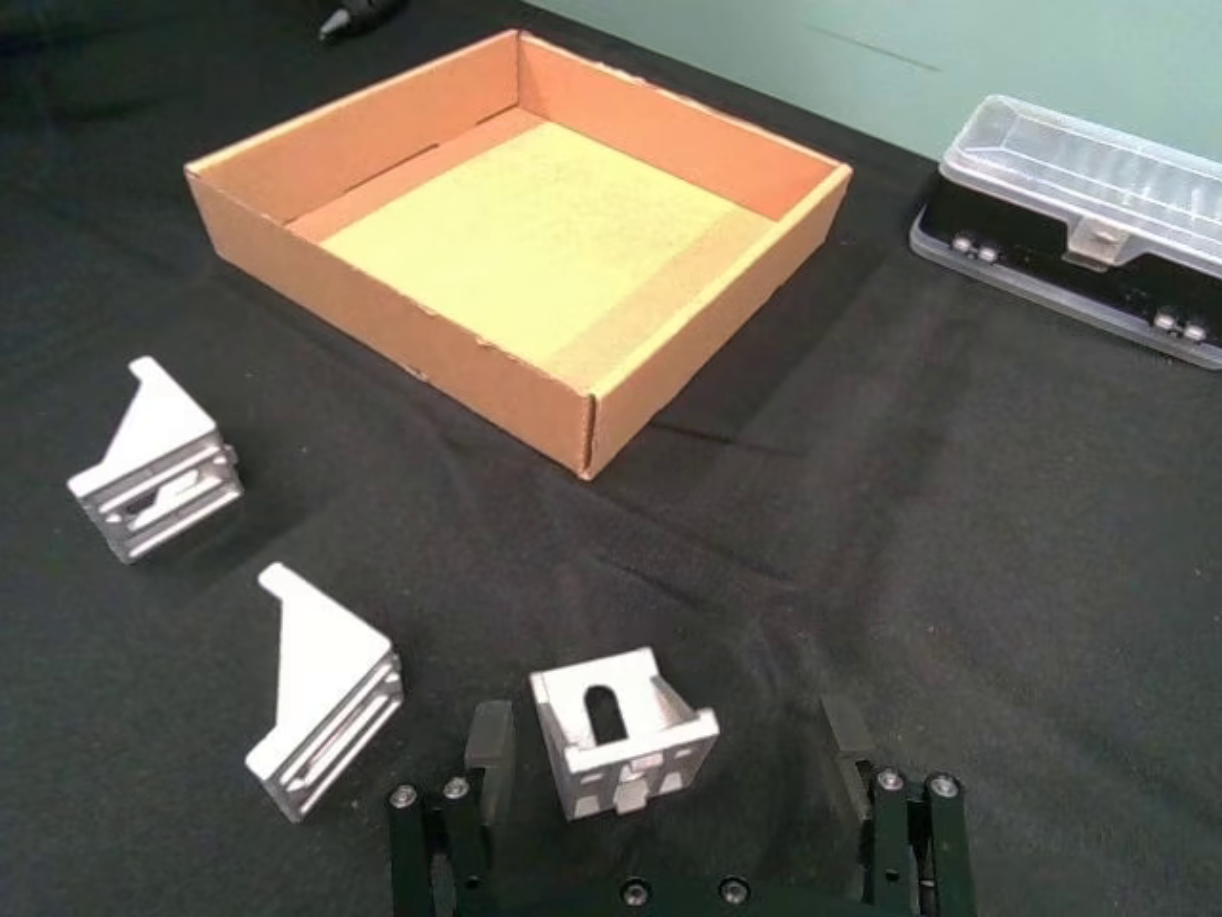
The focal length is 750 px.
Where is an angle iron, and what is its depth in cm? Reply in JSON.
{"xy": [615, 747], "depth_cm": 16.4}
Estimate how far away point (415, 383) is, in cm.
28.3
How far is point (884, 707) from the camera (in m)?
0.22
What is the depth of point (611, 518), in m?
0.25
